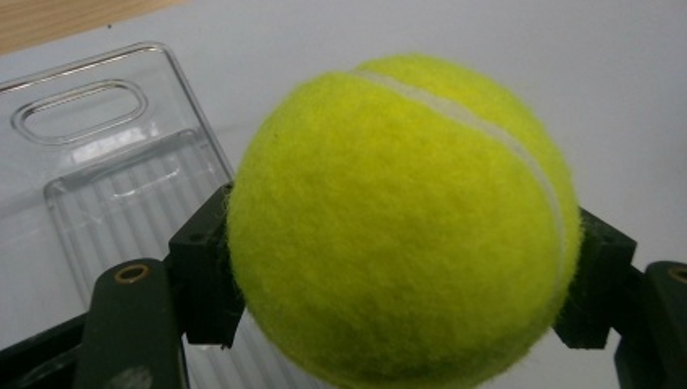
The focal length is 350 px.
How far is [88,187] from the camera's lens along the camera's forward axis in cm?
21.0

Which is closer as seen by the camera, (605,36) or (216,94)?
(216,94)

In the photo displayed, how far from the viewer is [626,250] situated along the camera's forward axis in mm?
69

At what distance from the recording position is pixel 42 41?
0.813 feet

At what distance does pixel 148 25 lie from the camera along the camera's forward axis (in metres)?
0.261

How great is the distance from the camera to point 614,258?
69 mm

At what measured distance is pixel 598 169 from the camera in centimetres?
26.6

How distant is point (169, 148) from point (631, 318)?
0.782ft

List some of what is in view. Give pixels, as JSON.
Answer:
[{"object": "clear tray", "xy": [106, 162]}]

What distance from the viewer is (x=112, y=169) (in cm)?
21.6

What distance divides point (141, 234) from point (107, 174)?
45mm

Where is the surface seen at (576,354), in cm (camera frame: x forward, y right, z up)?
(21.5, 14.3, -9.8)

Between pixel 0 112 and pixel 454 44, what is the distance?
293 millimetres

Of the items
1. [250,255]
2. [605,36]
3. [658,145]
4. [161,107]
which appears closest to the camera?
[250,255]

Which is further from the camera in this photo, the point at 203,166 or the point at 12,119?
the point at 203,166

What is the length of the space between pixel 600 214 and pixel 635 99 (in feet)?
0.398

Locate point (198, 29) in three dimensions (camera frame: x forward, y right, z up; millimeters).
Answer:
(265, -110, 125)

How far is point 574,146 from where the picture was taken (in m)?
0.270
